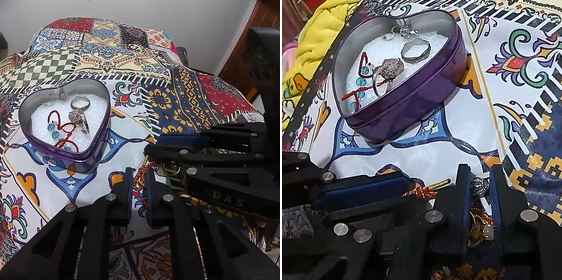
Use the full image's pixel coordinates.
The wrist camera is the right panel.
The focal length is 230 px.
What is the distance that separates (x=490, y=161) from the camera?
0.392ft

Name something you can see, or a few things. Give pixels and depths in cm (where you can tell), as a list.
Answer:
- yellow cloth (310, 49): 42.1 cm
- red-and-gold braided bracelet (428, 191)
- purple heart-shaped tin (424, 101): 13.8 cm
- small silver ring (481, 185)

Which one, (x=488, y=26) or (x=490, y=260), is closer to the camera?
(x=490, y=260)

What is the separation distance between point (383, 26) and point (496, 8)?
93 millimetres

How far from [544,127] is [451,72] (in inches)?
2.59

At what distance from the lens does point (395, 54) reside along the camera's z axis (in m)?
0.152

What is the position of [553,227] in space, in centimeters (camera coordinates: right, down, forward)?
(4.2, 3.1, 6.4)

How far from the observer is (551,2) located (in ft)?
0.407

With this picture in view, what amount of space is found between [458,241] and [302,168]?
0.099m

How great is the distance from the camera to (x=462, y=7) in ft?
0.539

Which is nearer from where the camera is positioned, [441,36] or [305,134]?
[441,36]

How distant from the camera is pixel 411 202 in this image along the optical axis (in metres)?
0.119

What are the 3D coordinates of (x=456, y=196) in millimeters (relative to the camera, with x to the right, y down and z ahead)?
(13, 23, 91)

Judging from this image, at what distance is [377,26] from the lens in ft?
0.562

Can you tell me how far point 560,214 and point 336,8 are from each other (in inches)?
20.63

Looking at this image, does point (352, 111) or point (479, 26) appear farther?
point (479, 26)

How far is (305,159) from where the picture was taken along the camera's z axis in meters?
0.128

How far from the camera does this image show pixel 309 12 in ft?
3.063
